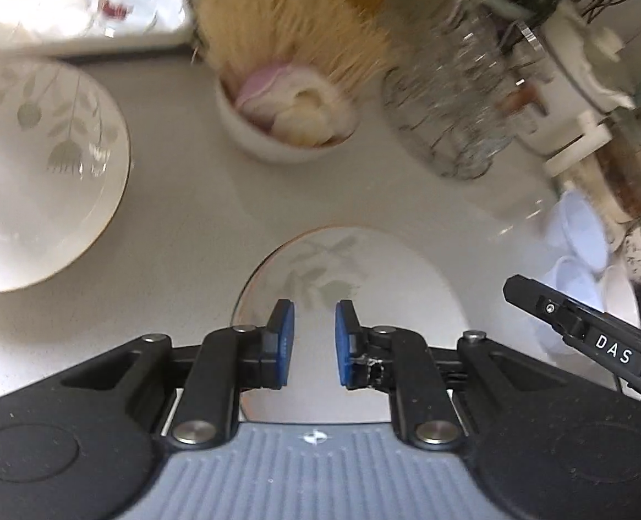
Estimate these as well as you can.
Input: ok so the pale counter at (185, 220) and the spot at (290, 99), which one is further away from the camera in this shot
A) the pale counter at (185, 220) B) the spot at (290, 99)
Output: A
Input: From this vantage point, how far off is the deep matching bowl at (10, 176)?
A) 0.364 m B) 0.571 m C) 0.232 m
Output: C
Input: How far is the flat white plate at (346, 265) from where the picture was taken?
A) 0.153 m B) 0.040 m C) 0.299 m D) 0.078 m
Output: C
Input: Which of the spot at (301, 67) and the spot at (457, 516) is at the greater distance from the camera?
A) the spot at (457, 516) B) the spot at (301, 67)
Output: B
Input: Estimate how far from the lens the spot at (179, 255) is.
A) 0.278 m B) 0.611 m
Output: A
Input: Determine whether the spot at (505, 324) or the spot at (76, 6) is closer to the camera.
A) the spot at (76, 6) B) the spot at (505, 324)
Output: A
